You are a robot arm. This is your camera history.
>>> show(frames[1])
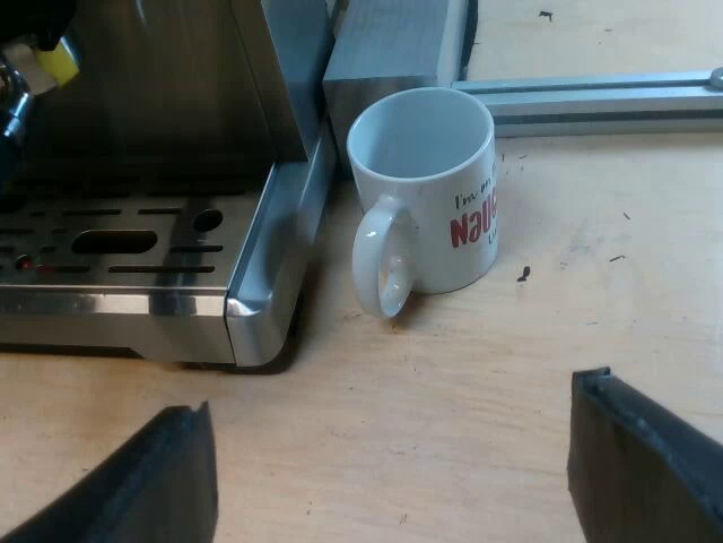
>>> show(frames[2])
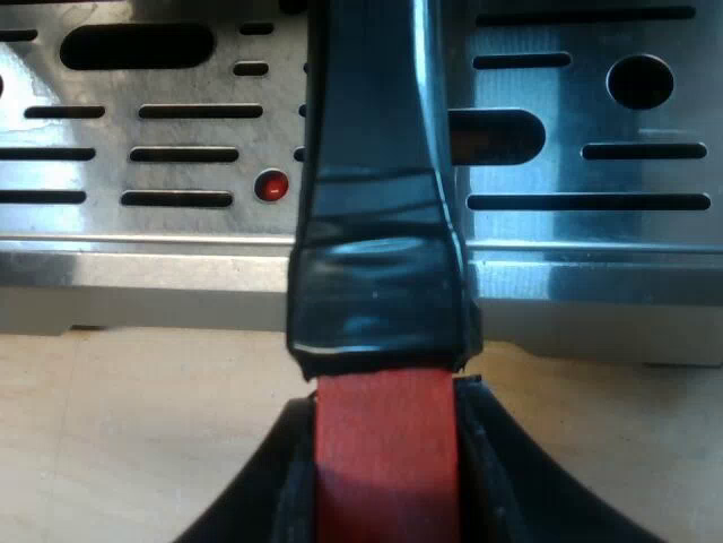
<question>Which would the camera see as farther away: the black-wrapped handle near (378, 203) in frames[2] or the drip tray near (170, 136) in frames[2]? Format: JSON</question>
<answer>{"estimate": "drip tray"}</answer>
